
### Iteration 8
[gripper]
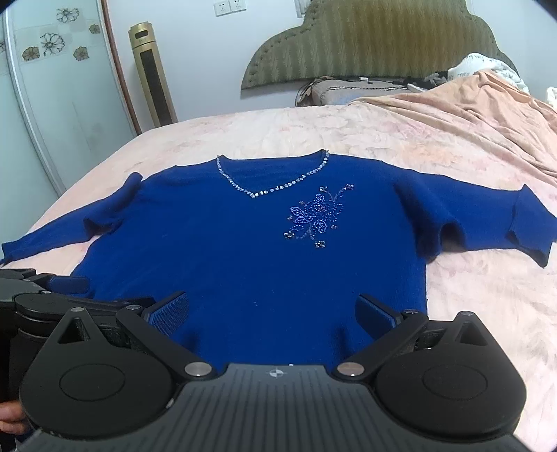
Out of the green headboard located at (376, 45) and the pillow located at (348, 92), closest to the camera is the pillow.
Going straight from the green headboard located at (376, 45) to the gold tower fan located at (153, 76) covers 120.8 cm.

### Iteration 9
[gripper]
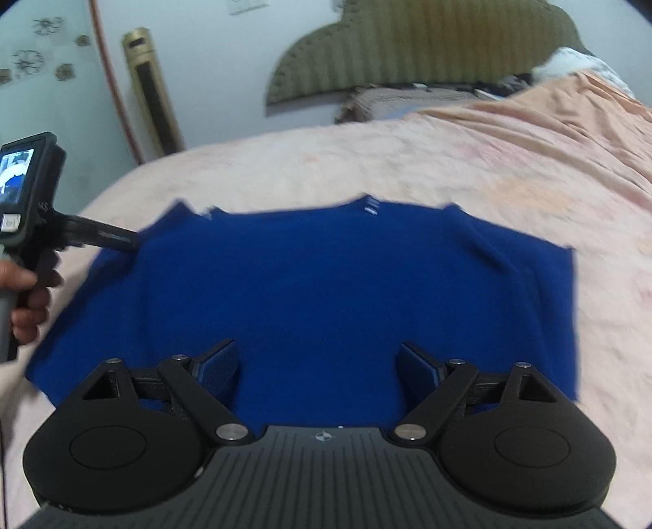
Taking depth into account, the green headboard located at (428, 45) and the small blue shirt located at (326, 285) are 136.4 cm apart.
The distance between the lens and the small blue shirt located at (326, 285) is 21.0 cm.
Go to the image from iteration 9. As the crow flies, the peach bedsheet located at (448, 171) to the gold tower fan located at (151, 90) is 117.8 cm.
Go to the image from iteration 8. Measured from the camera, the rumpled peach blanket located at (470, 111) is 46.0 cm away.
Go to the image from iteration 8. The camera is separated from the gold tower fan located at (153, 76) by 103.1 cm.
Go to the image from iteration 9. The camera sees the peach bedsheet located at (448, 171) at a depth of 33.5 cm.
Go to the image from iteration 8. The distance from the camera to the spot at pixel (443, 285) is 18.8 cm.
